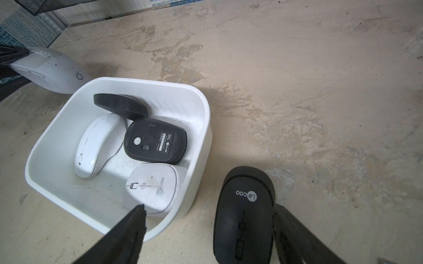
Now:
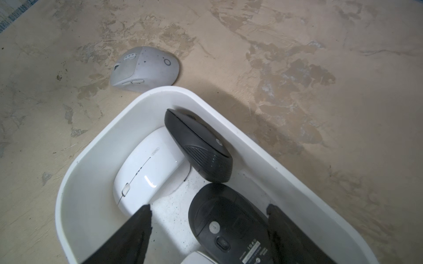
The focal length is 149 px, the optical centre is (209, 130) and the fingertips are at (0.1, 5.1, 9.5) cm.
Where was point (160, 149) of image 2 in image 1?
[98, 123]
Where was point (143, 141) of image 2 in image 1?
[89, 126]
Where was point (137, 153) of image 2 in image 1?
[85, 134]
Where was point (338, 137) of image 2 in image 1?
[211, 70]
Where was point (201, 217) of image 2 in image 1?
[128, 140]
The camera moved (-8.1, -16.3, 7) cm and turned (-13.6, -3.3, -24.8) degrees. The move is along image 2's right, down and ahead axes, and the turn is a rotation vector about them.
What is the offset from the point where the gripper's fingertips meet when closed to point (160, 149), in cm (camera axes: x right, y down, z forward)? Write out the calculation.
Same point in image 1: (98, 123)
Lens distortion: small
With the camera's turn undone = (98, 123) rotated by (13.6, 3.3, 24.8) degrees = (124, 42)
Parallax in y = 42 - 149 = -107 px
Pixels from centre = 42 - 130 = -88 px
Depth = (focal length × move down - pixels from centre × move ahead) / parallax = (149 × (-16.3) - (-88) × 7) / (-107) = (-2428.7 - (-616)) / (-107) = -1812.7 / (-107) = 16.9 cm
Right of the camera ≈ -5.5 cm
Down from the camera ≈ 2.0 cm
Offset = (right, down, depth) - fingertips = (-5.5, 2.0, 16.9) - (0.1, 5.1, 9.5) = (-5.6, -3.1, 7.4) cm
Would closing now pinch that exact spot? no
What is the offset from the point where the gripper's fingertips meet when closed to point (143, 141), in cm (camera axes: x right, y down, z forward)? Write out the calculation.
Same point in image 1: (89, 126)
Lens distortion: small
With the camera's turn undone = (89, 126) rotated by (13.6, 3.3, 24.8) degrees = (115, 41)
Parallax in y = 41 - 141 = -100 px
Pixels from centre = 41 - 130 = -89 px
Depth = (focal length × move down - pixels from centre × move ahead) / parallax = (149 × (-16.3) - (-89) × 7) / (-100) = (-2428.7 - (-623)) / (-100) = -1805.7 / (-100) = 18.1 cm
Right of the camera = (x - centre x) × depth / focal length = (143 - 209) × 18.1 / 149 = -8.0 cm
Down from the camera = (y - centre y) × depth / focal length = (141 - 130) × 18.1 / 149 = 1.3 cm
Offset = (right, down, depth) - fingertips = (-8.0, 1.3, 18.1) - (0.1, 5.1, 9.5) = (-8.1, -3.8, 8.6) cm
Would closing now pinch that exact spot? no
